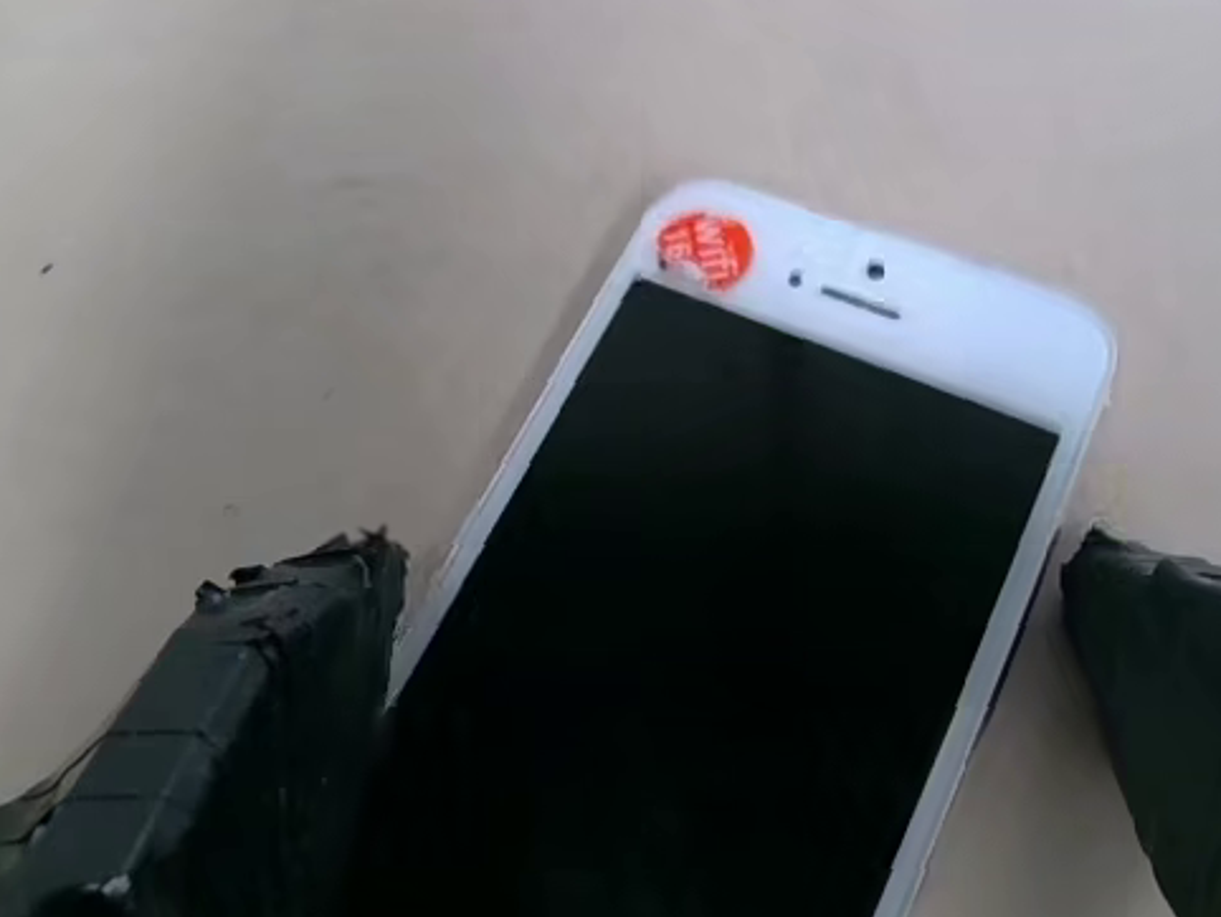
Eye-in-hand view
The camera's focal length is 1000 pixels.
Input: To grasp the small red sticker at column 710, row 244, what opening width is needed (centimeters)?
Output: approximately 1.2 cm
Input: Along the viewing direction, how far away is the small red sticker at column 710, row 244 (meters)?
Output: approximately 0.120 m
